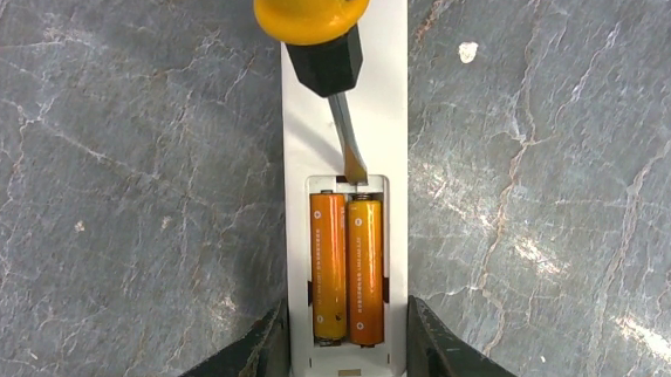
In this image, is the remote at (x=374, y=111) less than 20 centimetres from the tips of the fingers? Yes
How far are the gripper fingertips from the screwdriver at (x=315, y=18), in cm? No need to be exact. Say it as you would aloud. Ten centimetres
